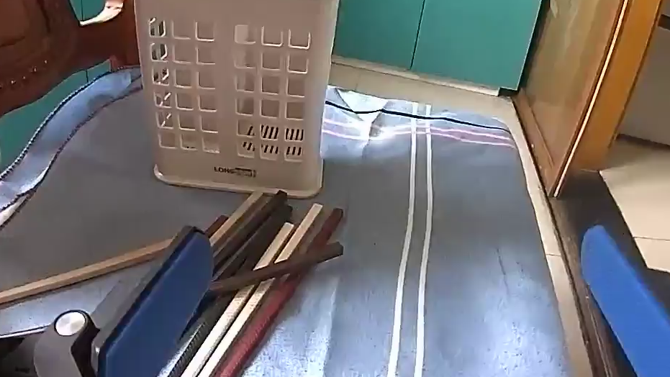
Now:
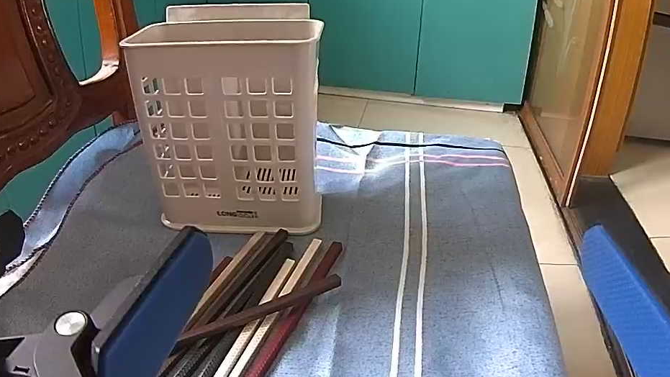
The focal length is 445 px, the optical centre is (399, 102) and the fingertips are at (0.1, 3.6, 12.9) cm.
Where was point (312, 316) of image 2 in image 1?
[309, 285]
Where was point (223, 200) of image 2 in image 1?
[222, 155]
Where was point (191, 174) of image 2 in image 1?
[190, 125]
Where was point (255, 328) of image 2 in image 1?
[248, 294]
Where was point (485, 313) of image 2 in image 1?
[489, 295]
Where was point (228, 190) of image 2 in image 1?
[228, 145]
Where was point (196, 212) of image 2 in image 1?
[192, 166]
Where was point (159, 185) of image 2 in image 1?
[155, 134]
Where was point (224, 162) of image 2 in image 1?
[228, 114]
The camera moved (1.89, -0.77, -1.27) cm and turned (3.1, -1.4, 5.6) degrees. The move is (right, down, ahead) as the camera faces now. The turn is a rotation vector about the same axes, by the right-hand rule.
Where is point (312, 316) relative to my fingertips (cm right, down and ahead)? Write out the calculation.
In image 1: (309, 285)
Lens distortion: too large to triangulate
Depth by eye ≈ 25.6 cm
Right of the camera ≈ -5.5 cm
Down from the camera ≈ 13.6 cm
From the fingertips = (right, down, depth) - fingertips = (-5.5, 13.6, 25.6) - (0.1, 3.6, 12.9) = (-5.6, 10.0, 12.7) cm
Between the fingers? no
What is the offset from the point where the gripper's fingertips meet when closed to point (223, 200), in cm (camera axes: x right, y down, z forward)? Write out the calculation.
In image 1: (222, 155)
Lens distortion: too large to triangulate
Depth by eye ≈ 32.0 cm
Right of the camera ≈ -13.7 cm
Down from the camera ≈ 7.6 cm
From the fingertips = (right, down, depth) - fingertips = (-13.7, 7.6, 32.0) - (0.1, 3.6, 12.9) = (-13.8, 4.0, 19.1) cm
Between the fingers? no
